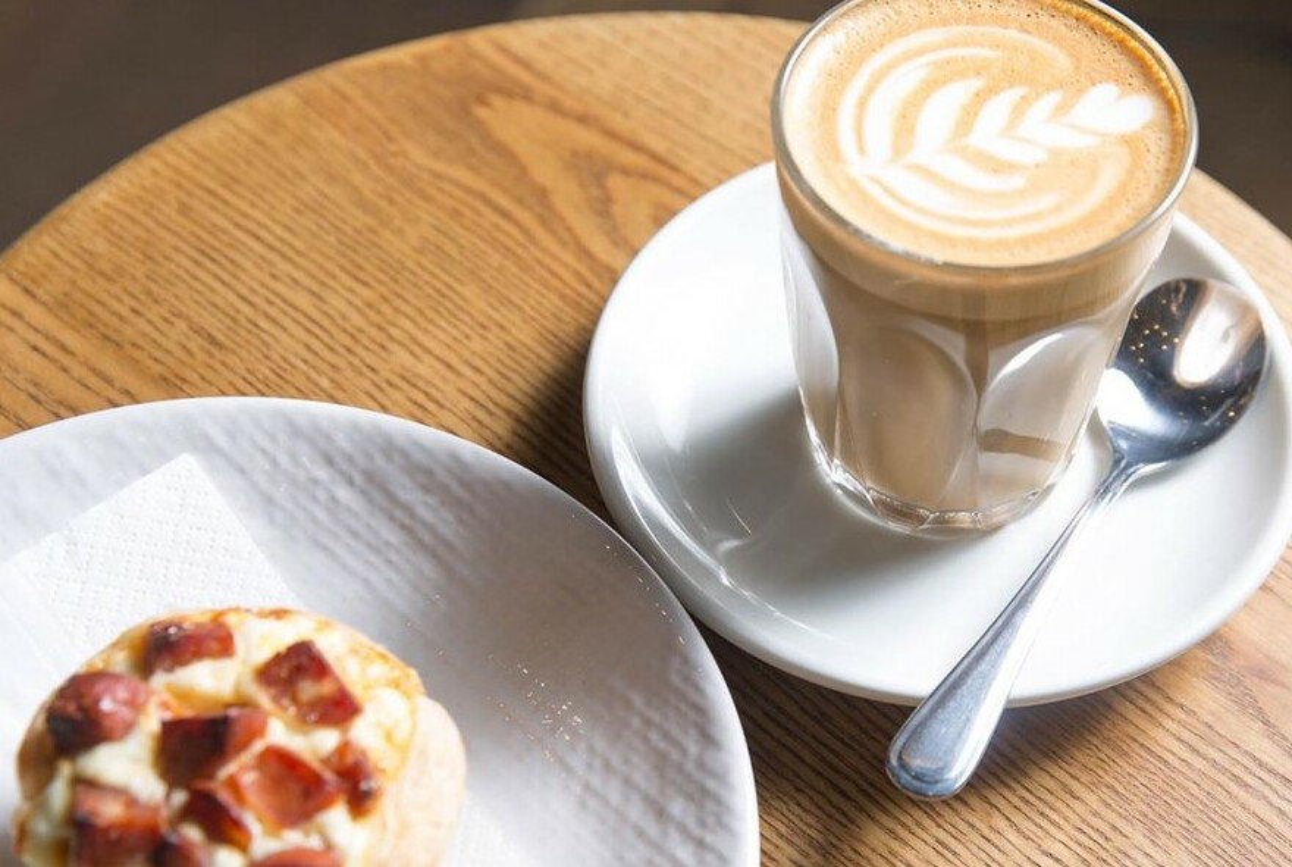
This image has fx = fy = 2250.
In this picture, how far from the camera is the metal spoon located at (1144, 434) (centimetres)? 49.6 centimetres, roughly.
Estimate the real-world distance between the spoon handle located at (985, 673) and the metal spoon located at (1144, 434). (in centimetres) 8.4 centimetres or so.
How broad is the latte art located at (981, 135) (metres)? About 0.059 metres, judging by the image.
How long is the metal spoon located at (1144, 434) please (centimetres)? 13.1 centimetres.
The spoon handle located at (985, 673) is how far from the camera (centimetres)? 44.1 centimetres from the camera.
